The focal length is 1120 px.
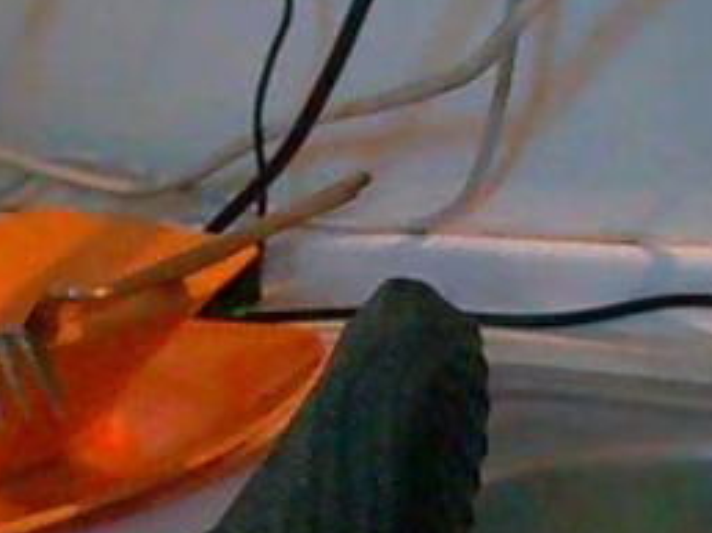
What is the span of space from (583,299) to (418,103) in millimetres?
109

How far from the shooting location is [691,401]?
37.0 cm

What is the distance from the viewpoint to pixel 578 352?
16.78 inches

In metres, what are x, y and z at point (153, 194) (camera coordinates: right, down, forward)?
(-0.095, -0.035, 0.553)

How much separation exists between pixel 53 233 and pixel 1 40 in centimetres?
19.1

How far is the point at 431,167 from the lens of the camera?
481 millimetres

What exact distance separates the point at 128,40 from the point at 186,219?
9.0cm

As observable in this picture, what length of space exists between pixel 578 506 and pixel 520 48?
0.189 metres

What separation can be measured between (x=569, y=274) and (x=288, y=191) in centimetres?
13.5

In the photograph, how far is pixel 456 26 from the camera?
45.1 centimetres

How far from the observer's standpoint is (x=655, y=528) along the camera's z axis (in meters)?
0.345

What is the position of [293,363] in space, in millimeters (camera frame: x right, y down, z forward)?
(-21, 33, 396)

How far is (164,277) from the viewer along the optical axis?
1.085 ft

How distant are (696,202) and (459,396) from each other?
1.166ft

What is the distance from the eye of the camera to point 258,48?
0.508 metres

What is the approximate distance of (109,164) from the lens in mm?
578

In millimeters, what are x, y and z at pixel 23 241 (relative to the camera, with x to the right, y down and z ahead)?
(-126, -10, 454)

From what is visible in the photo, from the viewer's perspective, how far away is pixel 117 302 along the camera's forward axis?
0.320m
